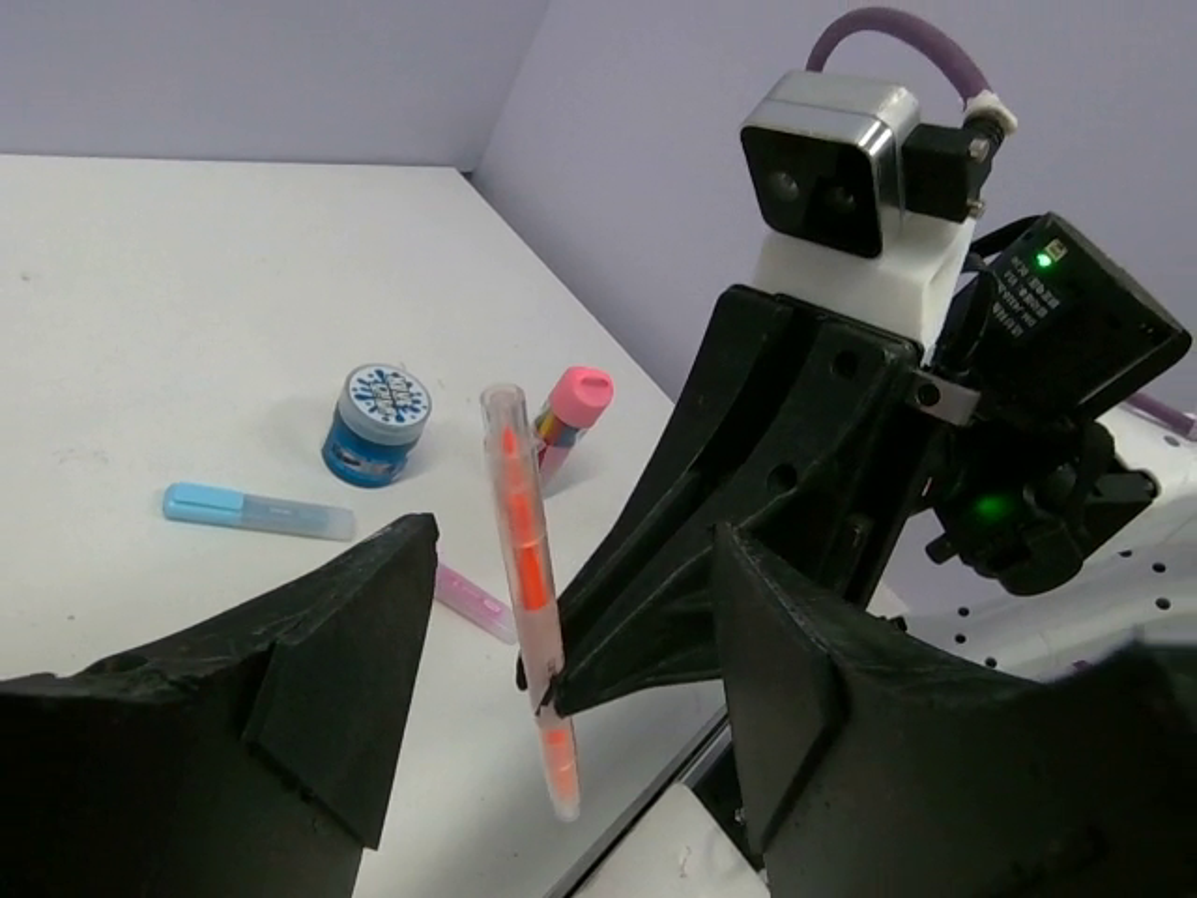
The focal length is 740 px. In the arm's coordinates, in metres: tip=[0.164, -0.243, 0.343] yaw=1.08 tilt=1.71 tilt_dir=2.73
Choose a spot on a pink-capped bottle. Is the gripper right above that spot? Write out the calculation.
Pink-capped bottle: at (571, 408)
Going straight down, the gripper lands at: (544, 567)
Gap right in the image ≈ 0.098 m
Gap up in the image ≈ 0.339 m
Image right, in the arm's axes = (cos(yaw), sin(yaw)) = (cos(1.08), sin(1.08)) = (0.471, 0.882)
Image up, in the arm's axes = (-sin(yaw), cos(yaw)) = (-0.882, 0.471)
Move = gap right * image right + gap up * image up = 0.098 * (0.471, 0.882) + 0.339 * (-0.882, 0.471) = (-0.253, 0.246) m
Target = tip + move = (0.164, -0.243) + (-0.253, 0.246) = (-0.089, 0.003) m
Distance to move = sqrt((-0.253)^2 + 0.246^2) = 0.353 m
Lined up (within 0.02 m)? 0.353 >= 0.02, so no
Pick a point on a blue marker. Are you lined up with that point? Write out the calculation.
Blue marker: at (253, 509)
Going straight down, the gripper lands at: (544, 567)
Gap right in the image ≈ -0.079 m
Gap up in the image ≈ 0.231 m
Image right, in the arm's axes = (cos(yaw), sin(yaw)) = (cos(1.08), sin(1.08)) = (0.471, 0.882)
Image up, in the arm's axes = (-sin(yaw), cos(yaw)) = (-0.882, 0.471)
Move = gap right * image right + gap up * image up = -0.079 * (0.471, 0.882) + 0.231 * (-0.882, 0.471) = (-0.241, 0.039) m
Target = tip + move = (0.164, -0.243) + (-0.241, 0.039) = (-0.077, -0.204) m
Distance to move = sqrt((-0.241)^2 + 0.039^2) = 0.244 m
Lined up (within 0.02 m)? 0.244 >= 0.02, so no
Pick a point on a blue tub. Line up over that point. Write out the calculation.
Blue tub: at (384, 421)
Going straight down, the gripper lands at: (544, 567)
Gap right in the image ≈ -0.024 m
Gap up in the image ≈ 0.292 m
Image right, in the arm's axes = (cos(yaw), sin(yaw)) = (cos(1.08), sin(1.08)) = (0.471, 0.882)
Image up, in the arm's axes = (-sin(yaw), cos(yaw)) = (-0.882, 0.471)
Move = gap right * image right + gap up * image up = -0.024 * (0.471, 0.882) + 0.292 * (-0.882, 0.471) = (-0.269, 0.116) m
Target = tip + move = (0.164, -0.243) + (-0.269, 0.116) = (-0.105, -0.127) m
Distance to move = sqrt((-0.269)^2 + 0.116^2) = 0.293 m
Lined up before moving (within 0.02 m)? 0.293 >= 0.02, so no
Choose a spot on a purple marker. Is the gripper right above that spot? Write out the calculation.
Purple marker: at (468, 603)
Going straight down, the gripper lands at: (544, 567)
Gap right in the image ≈ 0.075 m (measured parallel to the ground, though from here the point appears left of the landing spot)
Gap up in the image ≈ 0.215 m (measured parallel to the ground, though from here the point appears below the landing spot)
Image right, in the arm's axes = (cos(yaw), sin(yaw)) = (cos(1.08), sin(1.08)) = (0.471, 0.882)
Image up, in the arm's axes = (-sin(yaw), cos(yaw)) = (-0.882, 0.471)
Move = gap right * image right + gap up * image up = 0.075 * (0.471, 0.882) + 0.215 * (-0.882, 0.471) = (-0.154, 0.167) m
Target = tip + move = (0.164, -0.243) + (-0.154, 0.167) = (0.010, -0.076) m
Distance to move = sqrt((-0.154)^2 + 0.167^2) = 0.227 m
Lined up (within 0.02 m)? 0.227 >= 0.02, so no
